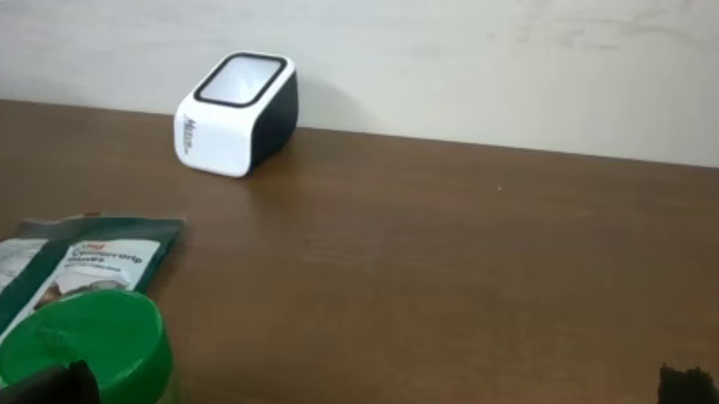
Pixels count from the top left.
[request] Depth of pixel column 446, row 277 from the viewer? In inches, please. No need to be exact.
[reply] 16
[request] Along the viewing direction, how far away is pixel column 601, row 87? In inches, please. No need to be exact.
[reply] 22
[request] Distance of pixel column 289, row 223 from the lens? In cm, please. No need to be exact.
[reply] 48
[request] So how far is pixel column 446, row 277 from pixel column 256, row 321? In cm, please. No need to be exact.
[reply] 14
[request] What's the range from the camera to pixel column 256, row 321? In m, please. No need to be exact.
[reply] 0.37
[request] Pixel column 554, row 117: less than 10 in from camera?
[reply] No
